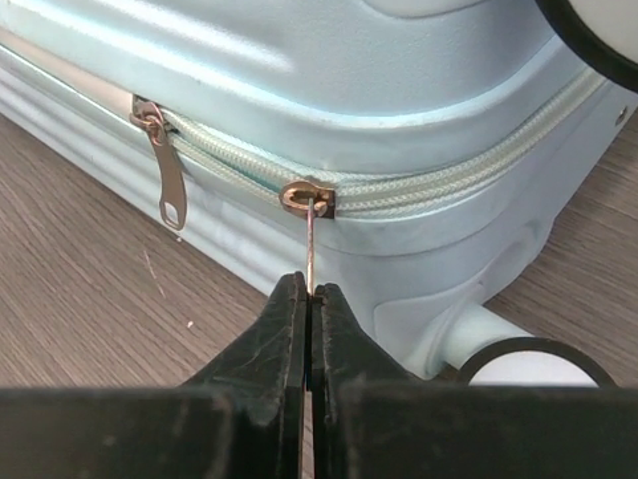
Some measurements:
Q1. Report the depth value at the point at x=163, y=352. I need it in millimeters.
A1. 267 millimeters or so.

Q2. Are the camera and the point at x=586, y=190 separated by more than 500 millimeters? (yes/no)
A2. no

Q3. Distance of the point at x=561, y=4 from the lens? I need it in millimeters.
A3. Somewhere near 89 millimeters.

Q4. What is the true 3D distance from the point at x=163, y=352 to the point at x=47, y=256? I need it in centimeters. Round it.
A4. Straight line: 10 centimeters.

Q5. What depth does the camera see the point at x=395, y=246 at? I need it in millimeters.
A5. I'd estimate 155 millimeters.

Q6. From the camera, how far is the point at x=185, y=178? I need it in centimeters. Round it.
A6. Looks like 20 centimeters.

